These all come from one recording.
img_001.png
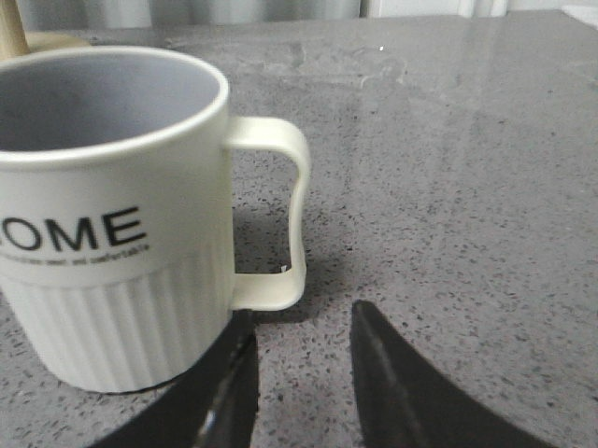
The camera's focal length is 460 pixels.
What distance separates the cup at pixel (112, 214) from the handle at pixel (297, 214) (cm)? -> Best guess: 6.1 centimetres.
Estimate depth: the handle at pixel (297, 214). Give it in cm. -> Its depth is about 15.5 centimetres.
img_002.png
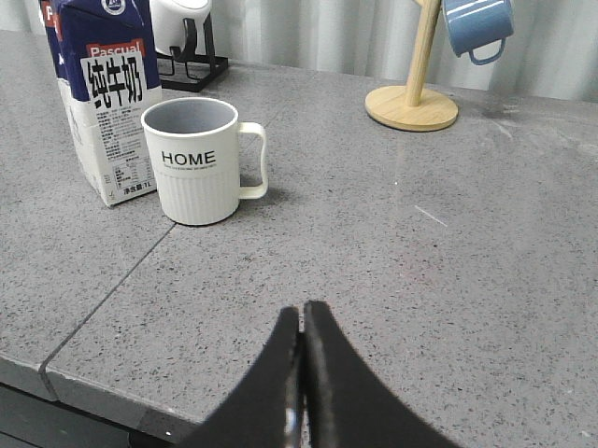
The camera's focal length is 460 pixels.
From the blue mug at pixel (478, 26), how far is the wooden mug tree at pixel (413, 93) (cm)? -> Roughly 11.8 centimetres in a straight line.
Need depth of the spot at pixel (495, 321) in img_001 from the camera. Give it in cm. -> That's 19.2 centimetres.
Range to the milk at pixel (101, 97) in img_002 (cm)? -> Approximately 39.3 centimetres.
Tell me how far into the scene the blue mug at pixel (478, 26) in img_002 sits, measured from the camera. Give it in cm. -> 53.5 centimetres from the camera.
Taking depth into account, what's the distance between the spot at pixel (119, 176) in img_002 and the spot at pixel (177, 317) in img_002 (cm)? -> 17.0 centimetres
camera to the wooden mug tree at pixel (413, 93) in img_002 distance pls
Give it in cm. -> It's about 62.7 centimetres away.
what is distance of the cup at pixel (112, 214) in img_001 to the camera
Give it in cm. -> The depth is 11.5 centimetres.
